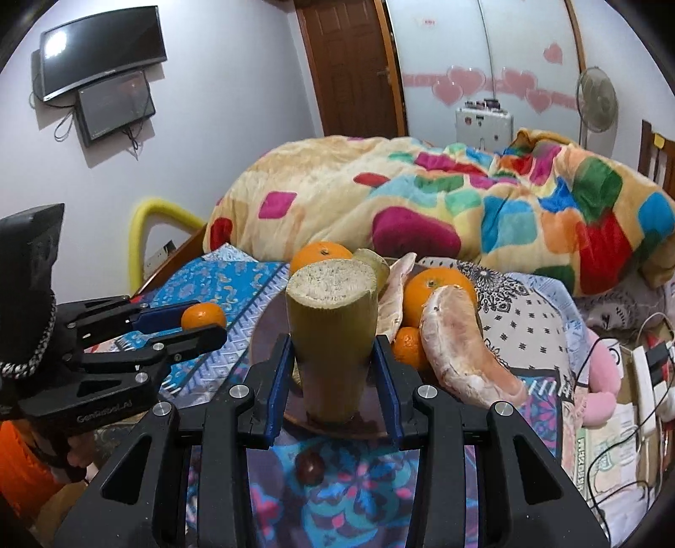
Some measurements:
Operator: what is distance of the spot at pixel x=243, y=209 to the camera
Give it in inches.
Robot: 26
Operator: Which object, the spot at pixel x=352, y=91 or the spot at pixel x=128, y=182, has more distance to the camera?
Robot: spot at pixel x=352, y=91
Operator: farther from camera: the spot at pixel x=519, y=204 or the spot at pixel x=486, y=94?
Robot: spot at pixel x=486, y=94
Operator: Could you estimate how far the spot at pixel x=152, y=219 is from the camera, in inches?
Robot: 43
